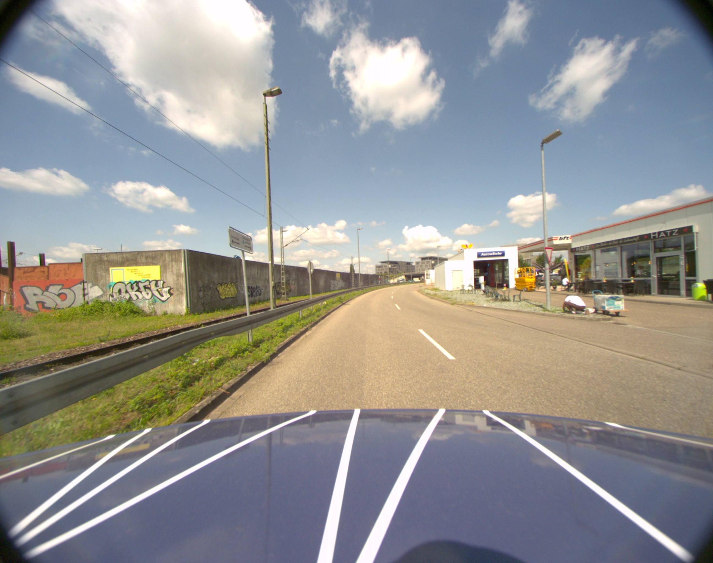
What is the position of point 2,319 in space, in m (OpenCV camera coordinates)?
(-20.82, 2.08, 14.67)

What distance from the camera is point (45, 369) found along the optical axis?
18.4 ft

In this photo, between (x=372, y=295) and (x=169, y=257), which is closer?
(x=169, y=257)

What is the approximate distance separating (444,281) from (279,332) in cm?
2553

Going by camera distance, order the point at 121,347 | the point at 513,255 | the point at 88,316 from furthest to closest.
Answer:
the point at 513,255 > the point at 88,316 > the point at 121,347

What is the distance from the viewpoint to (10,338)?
29.2ft

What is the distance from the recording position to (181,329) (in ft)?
35.5

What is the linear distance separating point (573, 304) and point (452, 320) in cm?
456

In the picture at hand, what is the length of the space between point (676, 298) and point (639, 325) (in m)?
7.58

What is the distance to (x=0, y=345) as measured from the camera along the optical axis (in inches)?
333

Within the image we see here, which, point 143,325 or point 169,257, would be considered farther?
point 169,257

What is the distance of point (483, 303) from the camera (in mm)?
14760

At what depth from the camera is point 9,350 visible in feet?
25.5

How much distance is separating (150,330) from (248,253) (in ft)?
27.8

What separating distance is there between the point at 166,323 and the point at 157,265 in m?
4.38

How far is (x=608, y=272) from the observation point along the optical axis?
987 inches

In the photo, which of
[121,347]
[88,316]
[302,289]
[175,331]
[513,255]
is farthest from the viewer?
[302,289]

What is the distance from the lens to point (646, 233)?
13.6 m

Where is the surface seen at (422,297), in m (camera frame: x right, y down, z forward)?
(5.75, 1.20, 22.33)

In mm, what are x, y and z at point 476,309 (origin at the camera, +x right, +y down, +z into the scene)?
(6048, 1309, 12725)

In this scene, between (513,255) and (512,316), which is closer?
(512,316)

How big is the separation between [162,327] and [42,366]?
5.78 m

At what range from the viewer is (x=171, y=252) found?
1495cm
